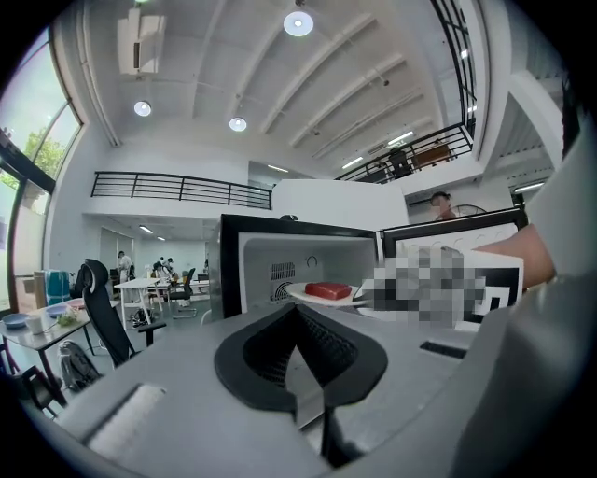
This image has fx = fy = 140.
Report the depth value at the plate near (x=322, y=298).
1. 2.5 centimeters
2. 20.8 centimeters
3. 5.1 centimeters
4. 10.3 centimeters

2.

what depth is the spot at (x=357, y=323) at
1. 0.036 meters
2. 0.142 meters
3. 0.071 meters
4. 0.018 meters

3.

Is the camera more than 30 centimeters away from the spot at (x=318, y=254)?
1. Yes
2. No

1.

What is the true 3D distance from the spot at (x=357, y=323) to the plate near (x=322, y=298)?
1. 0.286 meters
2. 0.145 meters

2.

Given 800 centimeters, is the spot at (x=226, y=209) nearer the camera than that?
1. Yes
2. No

1.

